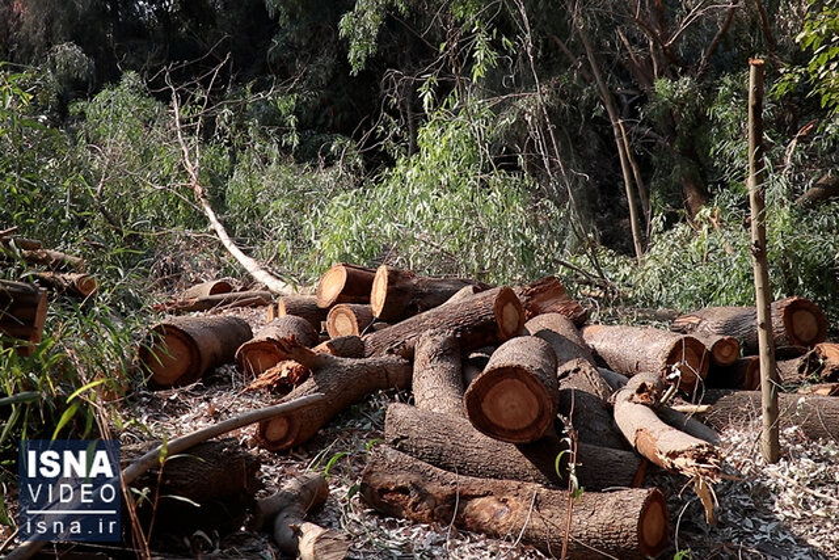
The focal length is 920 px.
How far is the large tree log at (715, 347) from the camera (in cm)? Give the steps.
Opposite edges: (691, 335), (737, 340)
Physical size ~ 27.4 cm
Apparent size = sqrt((737 - 691)**2 + (340 - 335)**2) = 46 px
Distance = focal length * physical size / apparent size = 920 * 27.4 / 46 = 548.0 cm
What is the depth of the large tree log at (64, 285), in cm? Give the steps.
Opposite edges: (34, 279), (97, 283)
Physical size ~ 26.6 cm
Apparent size = sqrt((97 - 34)**2 + (283 - 279)**2) = 63 px
Distance = focal length * physical size / apparent size = 920 * 26.6 / 63 = 388.4 cm
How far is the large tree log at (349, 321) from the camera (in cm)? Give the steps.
Opposite edges: (325, 321), (374, 321)
Physical size ~ 29.5 cm
Apparent size = 374 - 325 = 49 px
Distance = focal length * physical size / apparent size = 920 * 29.5 / 49 = 553.9 cm
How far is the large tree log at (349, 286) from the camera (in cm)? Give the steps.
Opposite edges: (317, 285), (372, 285)
Physical size ~ 34.9 cm
Apparent size = 372 - 317 = 55 px
Distance = focal length * physical size / apparent size = 920 * 34.9 / 55 = 583.8 cm
